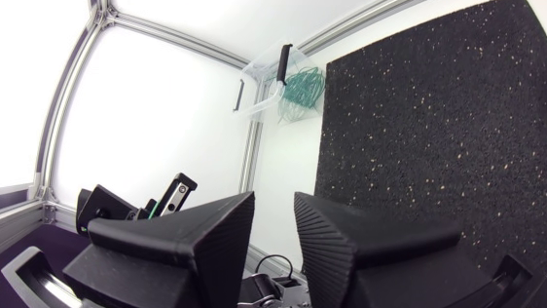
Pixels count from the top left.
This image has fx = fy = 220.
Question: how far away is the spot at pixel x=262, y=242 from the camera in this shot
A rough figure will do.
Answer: Approx. 71 cm.

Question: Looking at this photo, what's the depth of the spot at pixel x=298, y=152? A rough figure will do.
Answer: Approx. 66 cm.

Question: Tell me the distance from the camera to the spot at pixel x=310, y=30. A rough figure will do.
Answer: Approx. 63 cm.

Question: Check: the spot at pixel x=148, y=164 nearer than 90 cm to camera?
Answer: Yes.

